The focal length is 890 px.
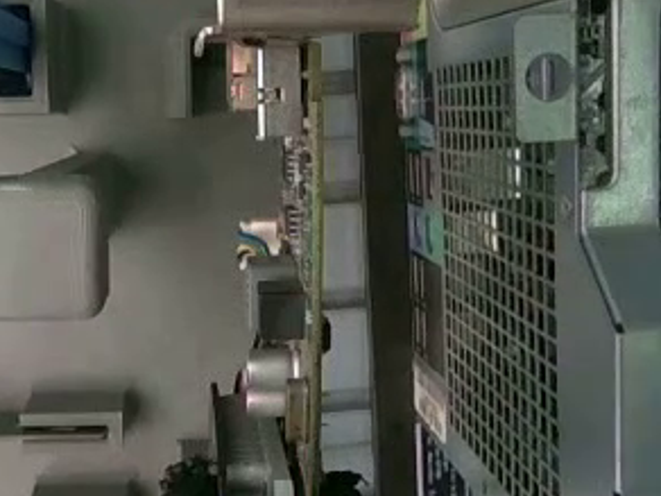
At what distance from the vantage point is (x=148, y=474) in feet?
1.089

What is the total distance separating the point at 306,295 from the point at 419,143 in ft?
0.510

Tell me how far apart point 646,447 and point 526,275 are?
51 millimetres

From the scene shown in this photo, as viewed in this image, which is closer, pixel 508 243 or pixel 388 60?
pixel 508 243

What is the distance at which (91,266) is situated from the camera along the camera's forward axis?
0.178 m

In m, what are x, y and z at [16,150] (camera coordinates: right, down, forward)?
(-0.112, -0.035, 0.306)

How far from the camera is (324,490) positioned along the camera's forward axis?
0.488 ft

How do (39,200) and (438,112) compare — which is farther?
(438,112)

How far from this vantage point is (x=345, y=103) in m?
0.326

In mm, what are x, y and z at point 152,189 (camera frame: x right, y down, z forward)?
(-64, -21, 316)

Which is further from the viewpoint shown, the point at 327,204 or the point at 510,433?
the point at 327,204

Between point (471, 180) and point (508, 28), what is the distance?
1.93 inches

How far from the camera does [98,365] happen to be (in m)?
0.323

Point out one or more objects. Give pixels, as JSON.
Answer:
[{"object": "gpu", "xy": [315, 227]}]

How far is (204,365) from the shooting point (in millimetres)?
330

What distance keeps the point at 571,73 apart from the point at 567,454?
80 mm

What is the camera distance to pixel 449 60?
0.258m

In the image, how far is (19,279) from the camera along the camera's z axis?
176 mm
